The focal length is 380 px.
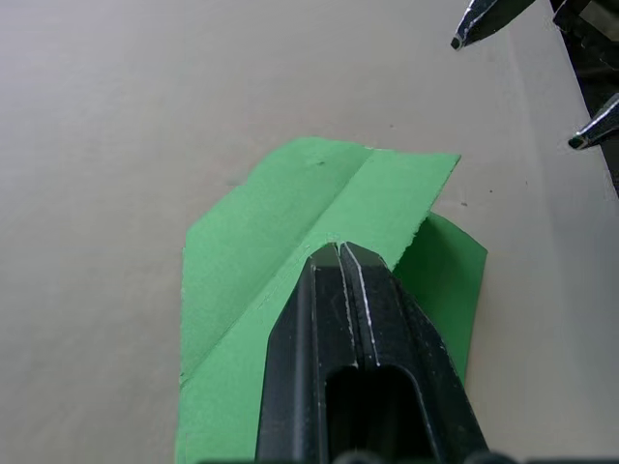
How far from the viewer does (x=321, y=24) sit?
0.789 feet

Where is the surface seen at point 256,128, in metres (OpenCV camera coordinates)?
(-0.025, -0.048, 0.178)

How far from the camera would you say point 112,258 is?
0.12m

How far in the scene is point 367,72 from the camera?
224 millimetres

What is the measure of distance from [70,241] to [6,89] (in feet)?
0.26

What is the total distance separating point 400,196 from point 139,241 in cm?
9.6

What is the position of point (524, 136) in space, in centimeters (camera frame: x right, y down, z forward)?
(13.1, -5.7, 23.0)

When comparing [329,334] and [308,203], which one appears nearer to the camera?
[329,334]

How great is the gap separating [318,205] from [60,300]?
91 mm

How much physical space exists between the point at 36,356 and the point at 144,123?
0.325 feet

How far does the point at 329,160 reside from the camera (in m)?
0.17

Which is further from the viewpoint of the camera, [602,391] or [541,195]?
[541,195]

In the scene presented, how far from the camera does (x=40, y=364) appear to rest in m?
0.10

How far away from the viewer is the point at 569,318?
0.16 metres

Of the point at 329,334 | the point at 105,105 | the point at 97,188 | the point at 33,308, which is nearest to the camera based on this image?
the point at 329,334

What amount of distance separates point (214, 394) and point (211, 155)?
9.8 cm

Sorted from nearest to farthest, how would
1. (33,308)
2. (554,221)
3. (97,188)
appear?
1. (33,308)
2. (97,188)
3. (554,221)

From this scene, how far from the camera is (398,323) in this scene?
0.06 metres

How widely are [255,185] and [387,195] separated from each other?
2.08 inches

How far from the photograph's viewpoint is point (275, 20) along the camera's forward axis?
0.753ft

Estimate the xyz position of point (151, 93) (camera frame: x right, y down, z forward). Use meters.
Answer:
(-0.072, -0.062, 0.172)

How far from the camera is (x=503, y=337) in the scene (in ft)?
0.48
